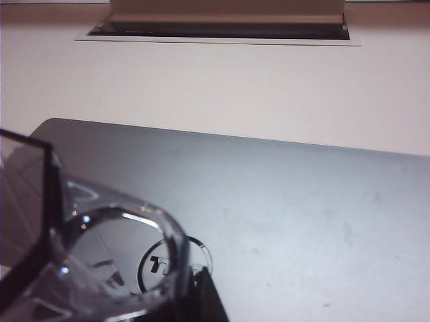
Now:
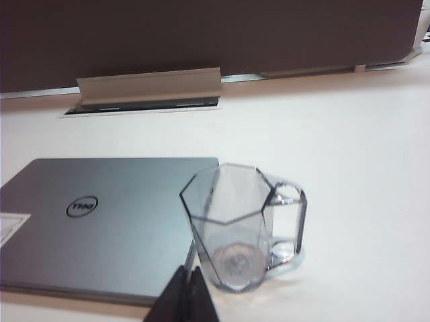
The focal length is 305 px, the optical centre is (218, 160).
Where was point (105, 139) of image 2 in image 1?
[166, 86]
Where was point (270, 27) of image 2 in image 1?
out of view
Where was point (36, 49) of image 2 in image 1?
out of view
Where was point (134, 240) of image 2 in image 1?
out of view
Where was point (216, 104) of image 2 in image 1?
[346, 38]
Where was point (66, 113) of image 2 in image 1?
[89, 33]
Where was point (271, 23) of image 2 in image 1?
out of view
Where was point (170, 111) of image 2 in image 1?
[267, 43]
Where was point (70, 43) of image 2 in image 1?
out of view
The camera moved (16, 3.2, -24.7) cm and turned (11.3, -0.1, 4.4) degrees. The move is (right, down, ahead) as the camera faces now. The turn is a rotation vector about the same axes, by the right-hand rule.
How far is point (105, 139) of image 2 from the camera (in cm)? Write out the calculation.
In image 1: (166, 86)
Lens distortion: small
Without the rotation = (166, 86) rotated by (-11.3, 0.1, -4.4) degrees = (165, 152)
Shift in x = 165 - 105 = 60 px
Pixels from centre = 165 - 218 = -53 px
Depth = (focal length * move right - pixels from centre * move ahead) / shift = (305 * 16 - (-53) * (-24.7)) / 60 = (4880 - 1309.1) / 60 = 3570.9 / 60 = 59.5 cm
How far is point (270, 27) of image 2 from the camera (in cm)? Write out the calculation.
In image 1: out of view, so can't triangulate
Depth: about 65.7 cm
